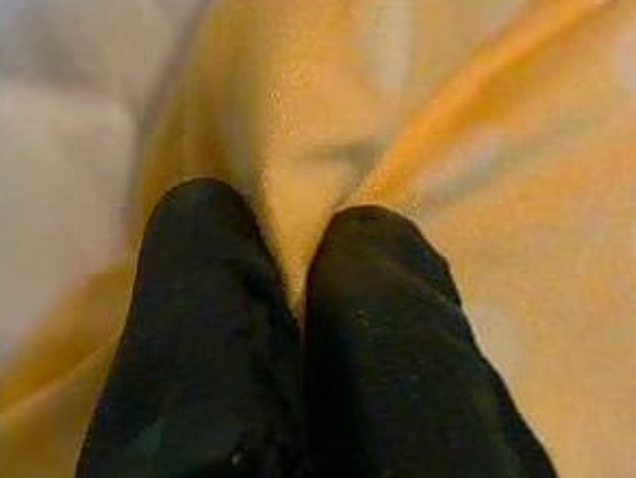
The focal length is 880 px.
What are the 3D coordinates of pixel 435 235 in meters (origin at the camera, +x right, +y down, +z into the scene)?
(0.013, 0.000, 0.102)

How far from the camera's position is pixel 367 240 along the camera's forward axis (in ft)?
0.272

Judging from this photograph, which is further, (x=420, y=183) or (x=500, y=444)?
(x=420, y=183)

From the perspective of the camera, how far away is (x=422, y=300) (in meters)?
0.075

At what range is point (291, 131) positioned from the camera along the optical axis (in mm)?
91

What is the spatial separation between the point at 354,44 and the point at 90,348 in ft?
0.156

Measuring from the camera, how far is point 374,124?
9.7 cm

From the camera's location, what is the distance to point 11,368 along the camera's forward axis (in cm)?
11.3

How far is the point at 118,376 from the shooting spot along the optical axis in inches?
2.56

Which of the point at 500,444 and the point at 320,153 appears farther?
the point at 320,153

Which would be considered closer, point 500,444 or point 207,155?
point 500,444

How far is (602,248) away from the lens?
0.352ft

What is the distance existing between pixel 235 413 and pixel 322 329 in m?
0.015

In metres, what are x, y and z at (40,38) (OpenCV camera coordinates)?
(-0.036, -0.026, 0.109)

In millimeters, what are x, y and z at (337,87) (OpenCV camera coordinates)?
(2, -16, 94)

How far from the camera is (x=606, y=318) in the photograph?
0.352ft

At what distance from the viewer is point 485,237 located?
0.342ft

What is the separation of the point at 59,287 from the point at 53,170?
15 millimetres

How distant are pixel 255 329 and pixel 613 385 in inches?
2.20

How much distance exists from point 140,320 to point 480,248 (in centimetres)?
4.8

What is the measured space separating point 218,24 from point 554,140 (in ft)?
0.137
